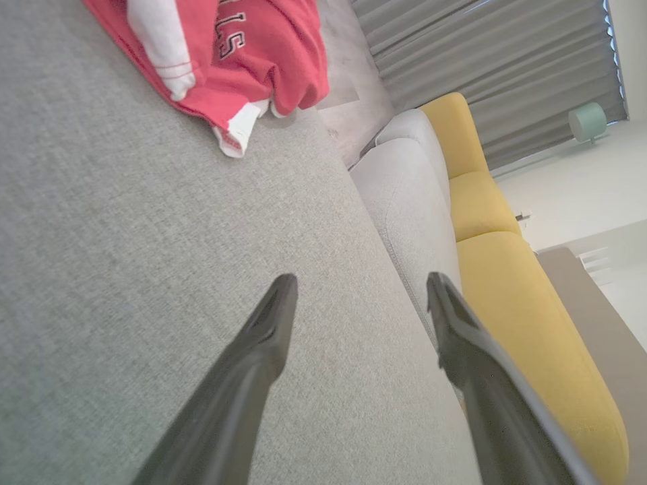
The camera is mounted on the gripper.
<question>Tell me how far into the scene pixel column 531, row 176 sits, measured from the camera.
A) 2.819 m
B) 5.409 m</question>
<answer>A</answer>
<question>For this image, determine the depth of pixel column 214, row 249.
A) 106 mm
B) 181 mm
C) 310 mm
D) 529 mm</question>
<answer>B</answer>
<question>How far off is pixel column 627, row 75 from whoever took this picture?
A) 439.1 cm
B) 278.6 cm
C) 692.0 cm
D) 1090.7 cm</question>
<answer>B</answer>
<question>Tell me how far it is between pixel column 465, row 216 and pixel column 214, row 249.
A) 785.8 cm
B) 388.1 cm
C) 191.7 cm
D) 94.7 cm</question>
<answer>C</answer>
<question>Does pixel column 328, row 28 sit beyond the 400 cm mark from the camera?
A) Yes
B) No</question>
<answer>B</answer>
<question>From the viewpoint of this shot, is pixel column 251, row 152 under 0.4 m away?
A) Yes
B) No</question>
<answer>A</answer>
